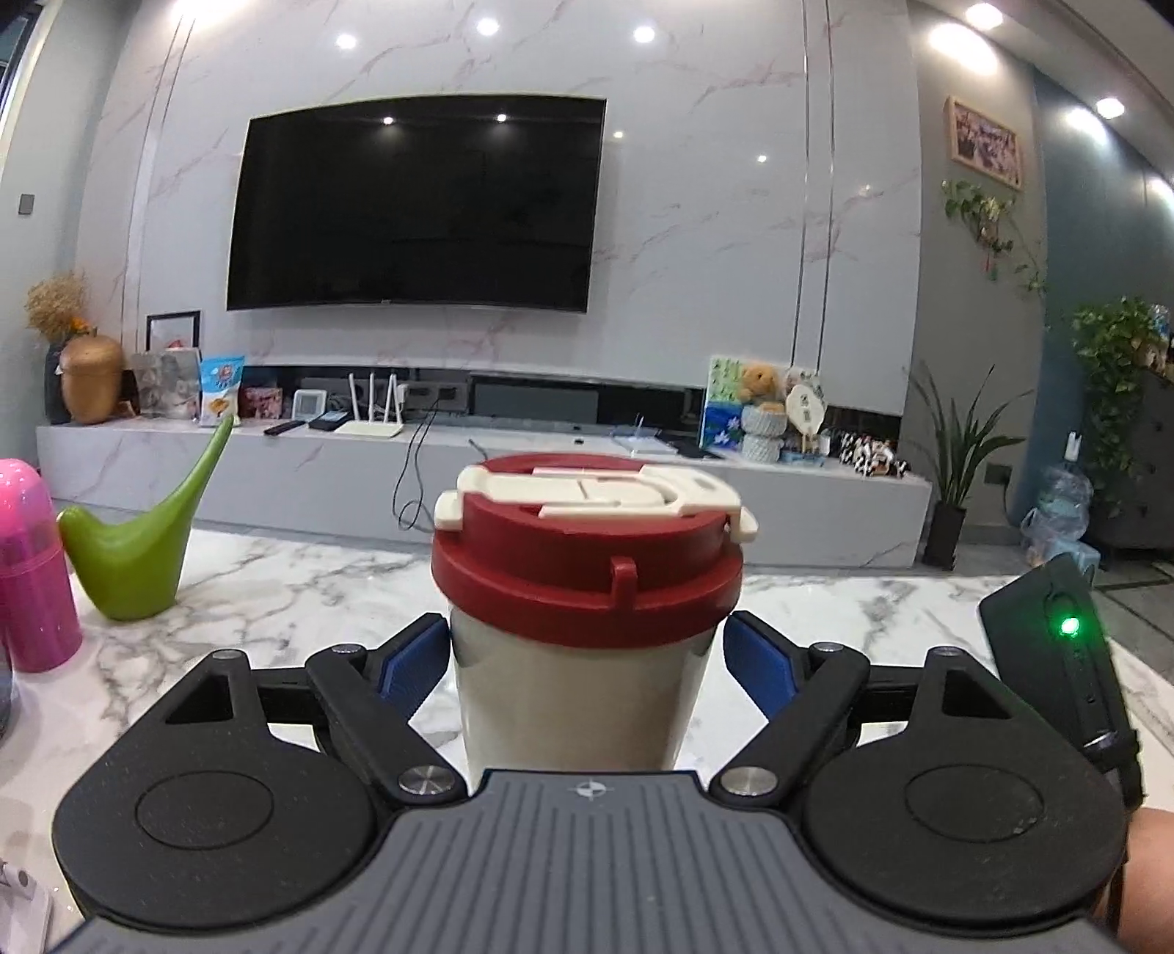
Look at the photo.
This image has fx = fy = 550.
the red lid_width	0.024 m
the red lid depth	0.098 m
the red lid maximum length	0.065 m
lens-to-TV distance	1.383 m
